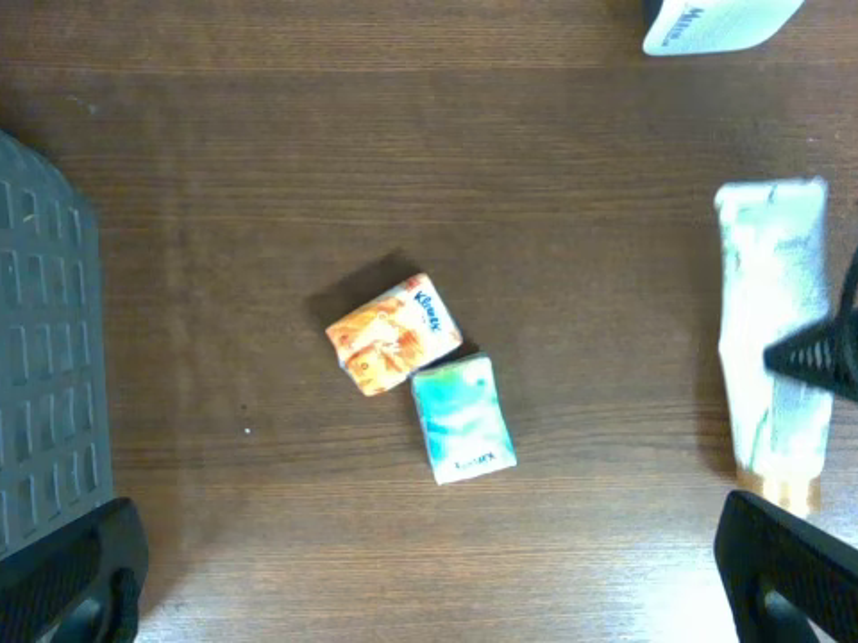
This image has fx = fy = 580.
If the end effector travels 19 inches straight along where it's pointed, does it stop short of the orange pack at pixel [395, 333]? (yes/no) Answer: No.
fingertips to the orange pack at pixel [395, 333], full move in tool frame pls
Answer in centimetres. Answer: Left 2.6 centimetres / down 9.8 centimetres / forward 26.2 centimetres.
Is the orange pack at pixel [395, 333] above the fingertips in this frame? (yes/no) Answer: Yes.
